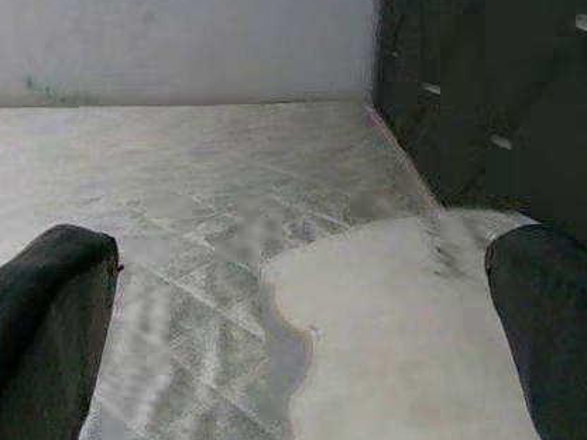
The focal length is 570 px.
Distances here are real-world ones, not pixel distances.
- the spot at pixel [573, 268] → the spot at pixel [234, 160] length: 102.7 centimeters
- deeper object, the spot at pixel [106, 164] vs the spot at pixel [573, 268]: The spot at pixel [106, 164]
- the spot at pixel [367, 137]/the spot at pixel [223, 329] closer to camera: The spot at pixel [223, 329]
- camera range to the spot at pixel [336, 405]: 43.4 centimeters
